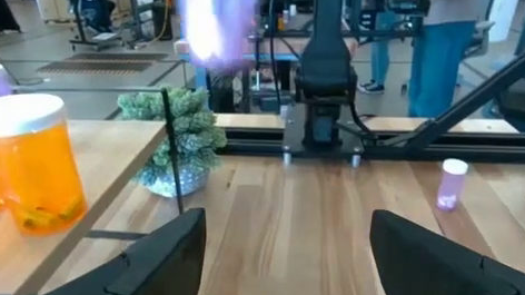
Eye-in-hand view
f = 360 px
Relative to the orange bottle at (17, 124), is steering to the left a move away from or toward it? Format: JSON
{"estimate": "toward"}
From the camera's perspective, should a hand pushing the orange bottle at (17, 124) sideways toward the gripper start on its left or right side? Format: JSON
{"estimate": "left"}
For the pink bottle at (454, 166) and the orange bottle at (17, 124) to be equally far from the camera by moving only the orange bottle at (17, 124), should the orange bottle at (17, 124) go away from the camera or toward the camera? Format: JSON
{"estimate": "away from the camera"}
